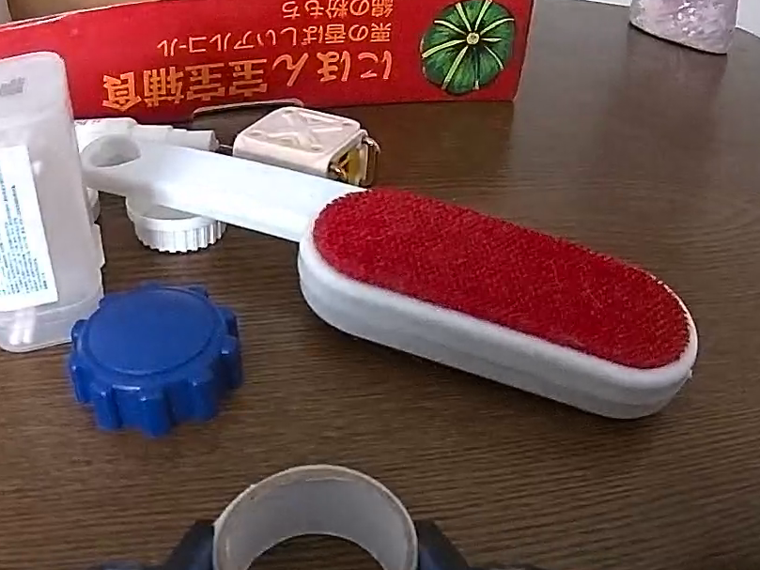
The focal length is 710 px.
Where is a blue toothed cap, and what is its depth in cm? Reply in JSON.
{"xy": [154, 359], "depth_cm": 20.0}
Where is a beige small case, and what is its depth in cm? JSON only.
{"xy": [304, 143], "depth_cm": 26.7}
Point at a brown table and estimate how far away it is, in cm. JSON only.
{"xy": [650, 539], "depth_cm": 17.6}
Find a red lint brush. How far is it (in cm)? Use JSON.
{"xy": [492, 295], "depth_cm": 20.4}
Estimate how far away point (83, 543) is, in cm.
17.3
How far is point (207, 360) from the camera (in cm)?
20.0
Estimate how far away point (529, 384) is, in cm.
20.5
